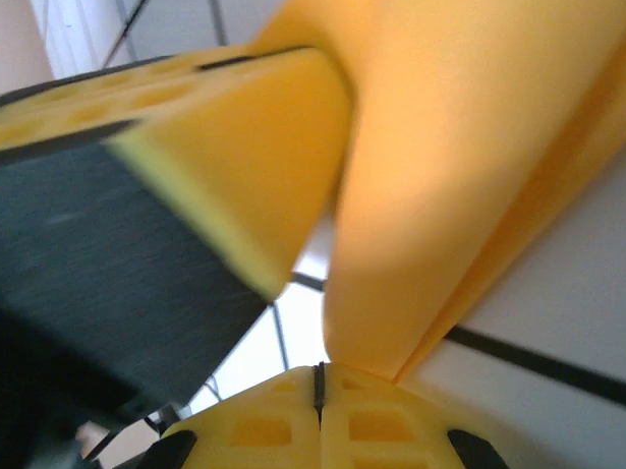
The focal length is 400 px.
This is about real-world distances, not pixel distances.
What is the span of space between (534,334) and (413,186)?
2.8cm

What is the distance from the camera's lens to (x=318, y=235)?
99 mm

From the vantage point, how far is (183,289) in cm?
6.1

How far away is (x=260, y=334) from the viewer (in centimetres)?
15.1

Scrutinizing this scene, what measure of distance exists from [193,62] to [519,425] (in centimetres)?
9.0

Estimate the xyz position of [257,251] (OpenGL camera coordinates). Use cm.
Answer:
(-0.8, -0.3, -6.1)

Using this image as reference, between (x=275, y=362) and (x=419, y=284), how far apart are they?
0.091 m

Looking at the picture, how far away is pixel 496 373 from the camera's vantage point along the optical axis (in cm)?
6.7

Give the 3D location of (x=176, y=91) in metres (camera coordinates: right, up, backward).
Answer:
(-0.021, 0.023, -0.063)

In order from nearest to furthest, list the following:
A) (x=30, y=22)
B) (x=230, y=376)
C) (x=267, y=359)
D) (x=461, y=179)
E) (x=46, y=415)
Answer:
(x=461, y=179)
(x=46, y=415)
(x=267, y=359)
(x=230, y=376)
(x=30, y=22)

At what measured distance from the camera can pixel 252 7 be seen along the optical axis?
0.097 meters

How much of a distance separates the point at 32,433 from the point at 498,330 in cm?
8.6

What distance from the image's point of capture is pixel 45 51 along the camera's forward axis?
519 mm

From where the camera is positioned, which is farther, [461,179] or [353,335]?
[353,335]

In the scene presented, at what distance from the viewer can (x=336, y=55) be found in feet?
0.222

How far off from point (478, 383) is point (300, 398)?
1.26 inches

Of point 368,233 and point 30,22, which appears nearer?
point 368,233

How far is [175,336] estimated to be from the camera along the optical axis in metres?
0.066

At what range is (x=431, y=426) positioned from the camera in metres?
0.063

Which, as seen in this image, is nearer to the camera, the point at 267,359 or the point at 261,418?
the point at 261,418

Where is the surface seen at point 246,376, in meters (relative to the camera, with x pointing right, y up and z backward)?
(-0.030, -0.064, -0.179)

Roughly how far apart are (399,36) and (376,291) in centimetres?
4.4

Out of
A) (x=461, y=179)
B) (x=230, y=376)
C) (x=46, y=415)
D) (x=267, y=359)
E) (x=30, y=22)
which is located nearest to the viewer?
(x=461, y=179)
